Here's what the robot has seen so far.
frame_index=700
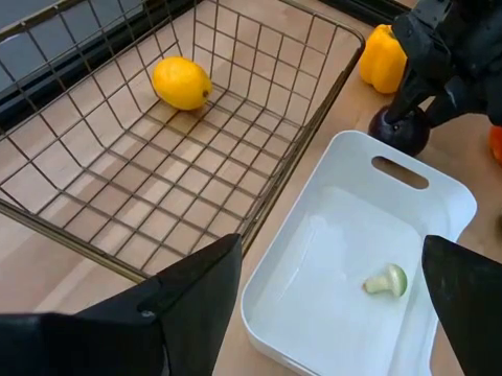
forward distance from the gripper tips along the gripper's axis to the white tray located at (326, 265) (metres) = 0.177
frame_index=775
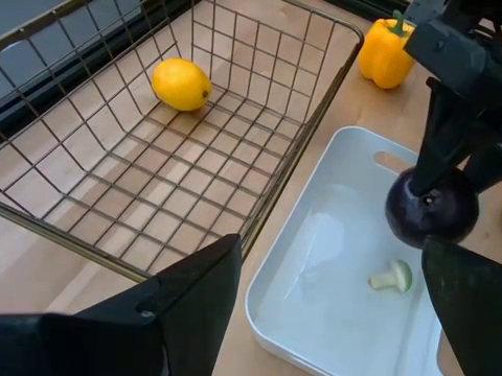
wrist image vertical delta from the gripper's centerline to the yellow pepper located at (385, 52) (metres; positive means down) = -0.074
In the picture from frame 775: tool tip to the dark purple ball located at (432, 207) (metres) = 0.164
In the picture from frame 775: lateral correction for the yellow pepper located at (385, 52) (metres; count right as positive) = 0.090
